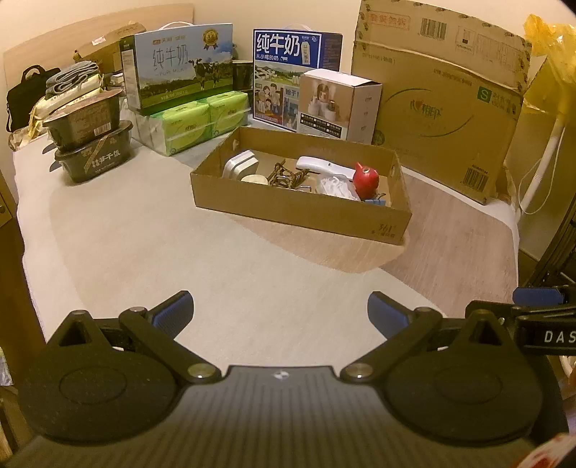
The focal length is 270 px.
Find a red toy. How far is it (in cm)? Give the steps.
Pixel: (365, 179)
Opposite edges: (352, 179), (378, 185)
Apparent span = sqrt((378 - 352)^2 + (185 - 179)^2) = 27 px
True span: about 4.4 cm
Depth = focal length * true span / apparent span = 270 * 4.4 / 27 = 44.0 cm
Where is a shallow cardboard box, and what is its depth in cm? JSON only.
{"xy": [288, 214], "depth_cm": 39.2}
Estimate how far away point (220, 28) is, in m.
0.523
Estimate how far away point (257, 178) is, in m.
0.424
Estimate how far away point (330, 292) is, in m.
0.319
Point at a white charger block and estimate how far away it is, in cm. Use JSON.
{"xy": [243, 167], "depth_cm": 42.5}
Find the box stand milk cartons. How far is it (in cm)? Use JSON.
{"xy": [180, 70], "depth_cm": 51.9}
